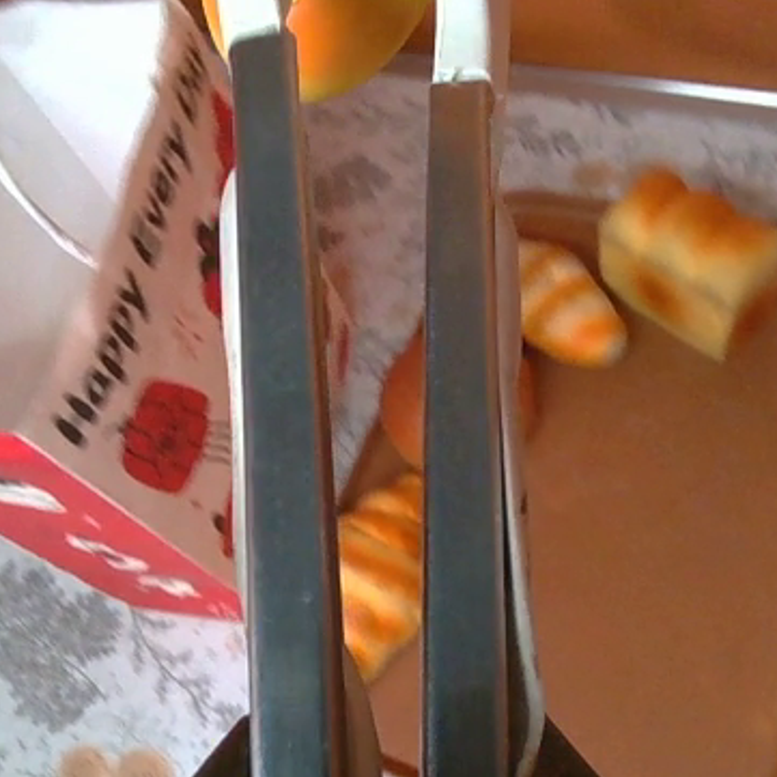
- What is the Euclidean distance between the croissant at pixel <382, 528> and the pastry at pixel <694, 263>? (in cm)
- About 21.7 cm
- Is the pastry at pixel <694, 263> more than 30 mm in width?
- Yes
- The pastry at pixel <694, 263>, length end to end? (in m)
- About 0.108 m
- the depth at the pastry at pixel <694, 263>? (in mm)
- About 440 mm
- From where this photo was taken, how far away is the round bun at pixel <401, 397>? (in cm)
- About 48.6 cm
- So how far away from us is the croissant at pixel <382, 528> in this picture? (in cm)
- About 45.6 cm
